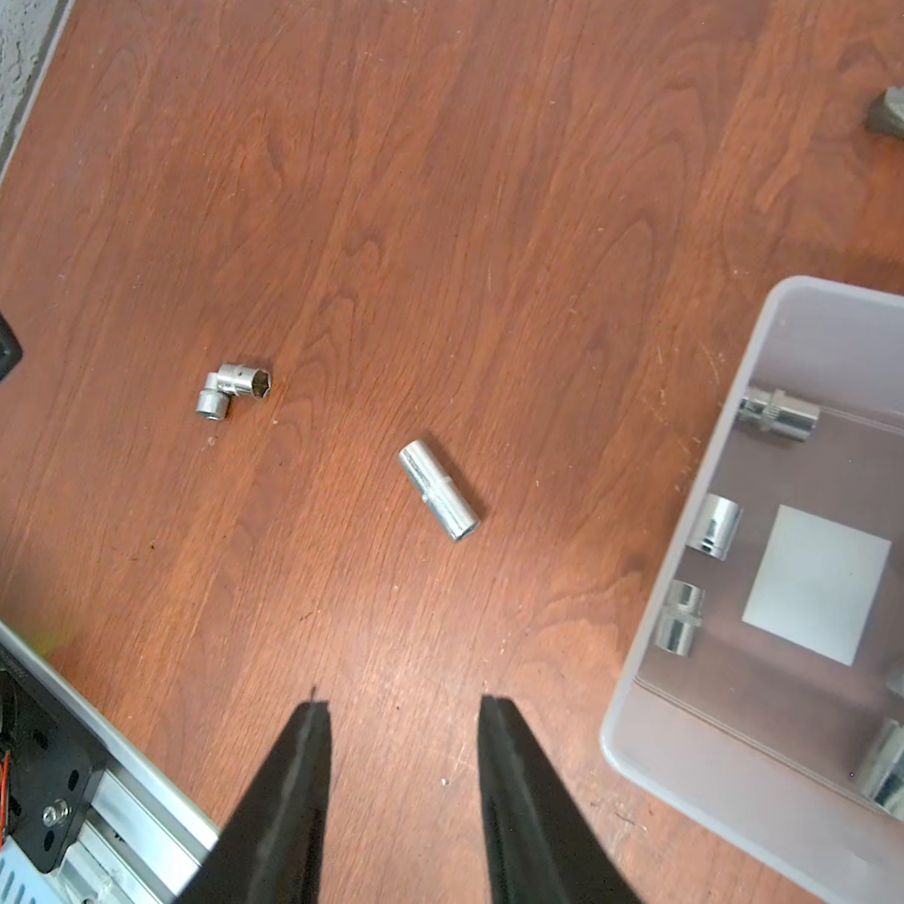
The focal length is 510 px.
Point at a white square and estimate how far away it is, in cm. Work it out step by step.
Position in the image: (816, 581)
Endpoints: (796, 642), (836, 522)
Apparent size = √((836 - 796)² + (642 - 522)²) = 126 px
Actual size ≈ 4.5 cm
Distance = focal length × actual size / apparent size = 510 × 4.5 / 126 = 18.2 cm
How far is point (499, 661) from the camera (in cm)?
23.0
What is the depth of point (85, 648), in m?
0.318
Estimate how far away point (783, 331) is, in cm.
16.5
